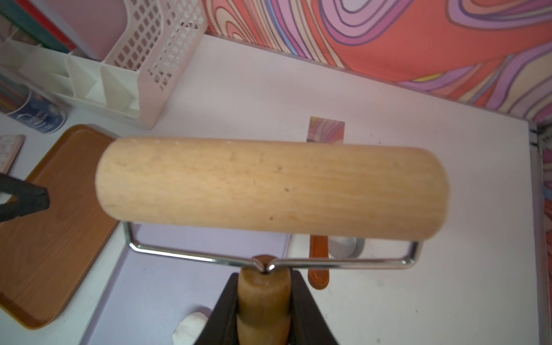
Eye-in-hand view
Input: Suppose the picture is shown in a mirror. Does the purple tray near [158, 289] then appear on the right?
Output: yes
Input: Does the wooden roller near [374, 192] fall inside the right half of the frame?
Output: yes
